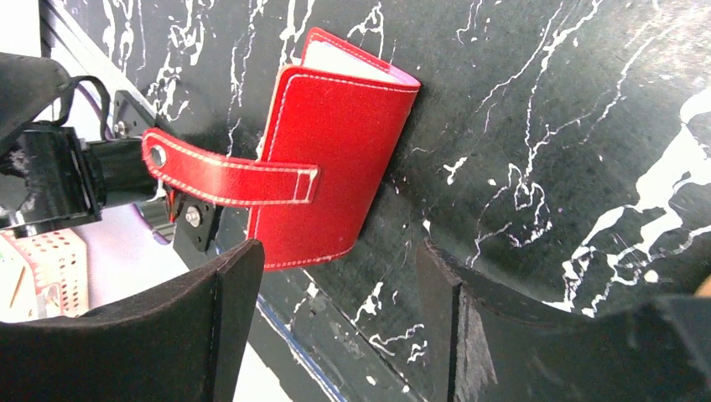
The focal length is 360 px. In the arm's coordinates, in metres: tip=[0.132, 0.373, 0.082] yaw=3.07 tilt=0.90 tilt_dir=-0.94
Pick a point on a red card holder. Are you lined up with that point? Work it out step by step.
Red card holder: pixel (344, 95)
Spot straight below the gripper: (417, 214)
Gap right in the image ≈ -0.007 m
Gap up in the image ≈ 0.061 m
Image right, in the arm's axes = (cos(yaw), sin(yaw)) = (cos(3.07), sin(3.07)) = (-0.997, 0.072)
Image up, in the arm's axes = (-sin(yaw), cos(yaw)) = (-0.072, -0.997)
Move = gap right × image right + gap up × image up = -0.007 × (-0.997, 0.072) + 0.061 × (-0.072, -0.997) = (0.003, -0.061) m
Target = tip + move = (0.132, 0.373) + (0.003, -0.061) = (0.135, 0.312) m
Length of the move = √(0.003² + (-0.061)²) = 0.061 m
Lined up (within 0.02 m)? 0.061 ≥ 0.02, so no
